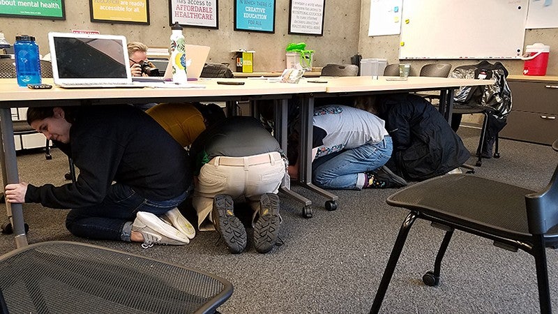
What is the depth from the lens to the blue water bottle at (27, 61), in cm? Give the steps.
Edge pixels: (22, 35), (27, 86)
Real size across the line of sight ~ 20.5 cm
Size in the image = sqrt((27 - 22)**2 + (86 - 35)**2) = 51 px
Focal length ~ 410 px
Depth = focal length * real size / size in the image = 410 * 20.5 / 51 = 164.8 cm
